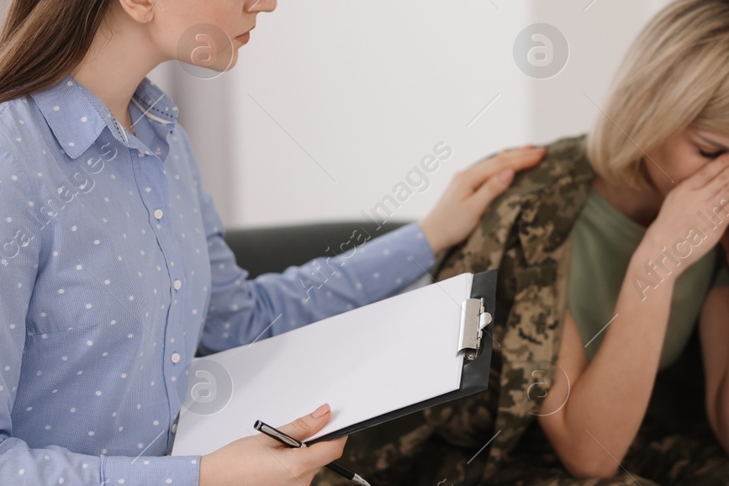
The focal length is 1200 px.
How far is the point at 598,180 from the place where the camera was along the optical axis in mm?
1668

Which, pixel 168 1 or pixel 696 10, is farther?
pixel 696 10

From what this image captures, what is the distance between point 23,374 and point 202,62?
35 cm

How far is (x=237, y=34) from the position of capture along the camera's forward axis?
123 centimetres

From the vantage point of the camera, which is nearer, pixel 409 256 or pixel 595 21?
pixel 409 256

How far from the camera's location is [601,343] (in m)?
1.61

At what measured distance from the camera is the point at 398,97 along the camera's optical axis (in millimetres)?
3299

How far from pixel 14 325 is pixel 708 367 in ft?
3.32

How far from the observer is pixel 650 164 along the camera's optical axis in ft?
5.24

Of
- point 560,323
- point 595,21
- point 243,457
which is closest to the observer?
point 243,457

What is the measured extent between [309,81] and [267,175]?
0.32 meters

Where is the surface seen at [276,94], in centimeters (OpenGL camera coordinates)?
(-26, 44, -352)

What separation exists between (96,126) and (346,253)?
0.60 metres

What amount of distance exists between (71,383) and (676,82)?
33.2 inches

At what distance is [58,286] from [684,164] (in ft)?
2.76

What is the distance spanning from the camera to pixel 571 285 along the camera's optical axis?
1.61 meters

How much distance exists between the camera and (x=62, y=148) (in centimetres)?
115

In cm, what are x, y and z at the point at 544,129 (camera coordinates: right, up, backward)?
(47, 29, -310)

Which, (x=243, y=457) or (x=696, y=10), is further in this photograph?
(x=696, y=10)

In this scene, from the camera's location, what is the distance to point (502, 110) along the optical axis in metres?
3.10

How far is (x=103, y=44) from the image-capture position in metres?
1.21

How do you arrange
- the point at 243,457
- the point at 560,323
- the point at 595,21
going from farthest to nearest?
the point at 595,21 → the point at 560,323 → the point at 243,457

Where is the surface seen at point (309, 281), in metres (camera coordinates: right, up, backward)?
(-0.07, -0.05, -1.62)
